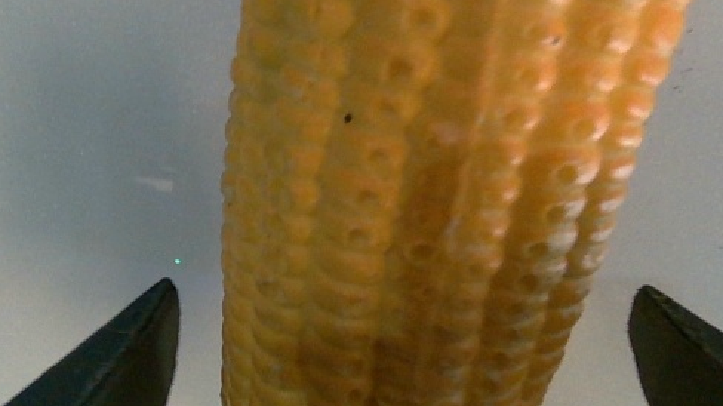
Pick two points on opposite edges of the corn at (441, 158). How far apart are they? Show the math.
True span ≈ 4.6 cm
Endpoints: (227, 137), (628, 178)
Span in pixels = √((628 - 227)² + (178 - 137)²) = 403 px
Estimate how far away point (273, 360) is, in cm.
7.0
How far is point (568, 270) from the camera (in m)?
0.066
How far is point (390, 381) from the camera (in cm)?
6.6
